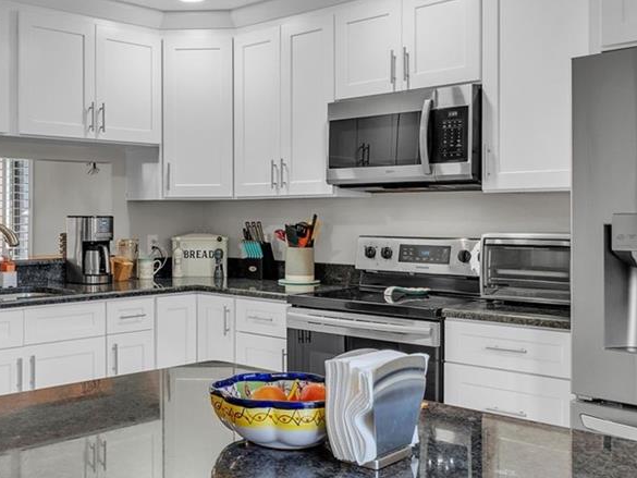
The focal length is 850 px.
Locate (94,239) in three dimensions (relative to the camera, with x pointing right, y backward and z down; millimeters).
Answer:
(-1187, -4354, 1)

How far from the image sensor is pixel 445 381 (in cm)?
339

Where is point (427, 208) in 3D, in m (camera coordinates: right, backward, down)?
(0.49, -4.17, -0.14)

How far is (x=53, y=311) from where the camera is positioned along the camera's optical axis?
362 cm

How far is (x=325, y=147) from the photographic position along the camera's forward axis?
13.4ft

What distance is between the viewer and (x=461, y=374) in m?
3.38

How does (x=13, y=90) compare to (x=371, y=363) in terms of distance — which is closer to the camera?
(x=371, y=363)

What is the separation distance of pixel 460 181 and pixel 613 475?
7.89 ft

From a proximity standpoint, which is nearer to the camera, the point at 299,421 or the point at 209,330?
the point at 299,421

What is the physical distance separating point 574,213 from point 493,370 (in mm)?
737

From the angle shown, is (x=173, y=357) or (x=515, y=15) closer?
(x=515, y=15)

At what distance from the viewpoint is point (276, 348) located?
3970 mm

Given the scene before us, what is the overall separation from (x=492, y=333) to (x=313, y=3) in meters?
1.82

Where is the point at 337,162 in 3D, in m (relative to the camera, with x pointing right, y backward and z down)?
(0.07, -3.98, -0.35)

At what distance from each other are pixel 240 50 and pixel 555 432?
322 centimetres

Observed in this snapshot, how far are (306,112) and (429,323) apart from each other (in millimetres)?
1285

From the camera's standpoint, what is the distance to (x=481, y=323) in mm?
3325

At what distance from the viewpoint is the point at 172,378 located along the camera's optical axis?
1909mm

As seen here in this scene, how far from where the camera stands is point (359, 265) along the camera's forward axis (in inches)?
167

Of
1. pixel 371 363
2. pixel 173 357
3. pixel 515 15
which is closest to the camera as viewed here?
pixel 371 363

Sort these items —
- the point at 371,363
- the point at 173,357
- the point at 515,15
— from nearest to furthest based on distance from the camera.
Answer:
the point at 371,363
the point at 515,15
the point at 173,357

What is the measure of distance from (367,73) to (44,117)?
59.7 inches

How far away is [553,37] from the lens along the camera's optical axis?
343 cm
